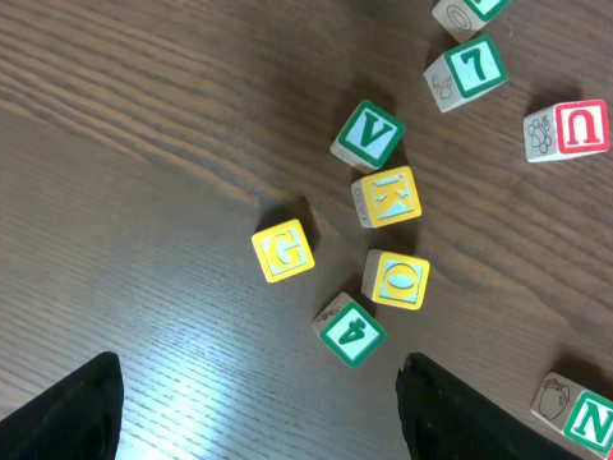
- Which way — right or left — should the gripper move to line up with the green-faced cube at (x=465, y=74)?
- right
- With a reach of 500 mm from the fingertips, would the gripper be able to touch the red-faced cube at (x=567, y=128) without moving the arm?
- yes
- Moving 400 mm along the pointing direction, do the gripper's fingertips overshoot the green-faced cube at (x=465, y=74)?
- yes
